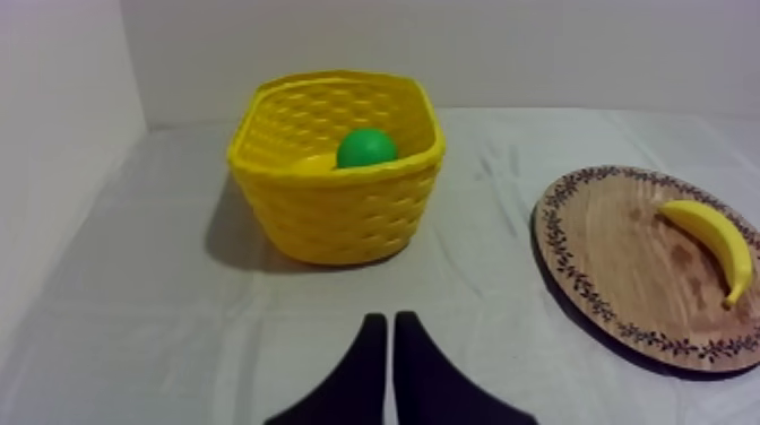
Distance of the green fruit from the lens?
475 mm
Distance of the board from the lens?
404 mm
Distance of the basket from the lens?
357 mm
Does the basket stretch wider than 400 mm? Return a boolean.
false
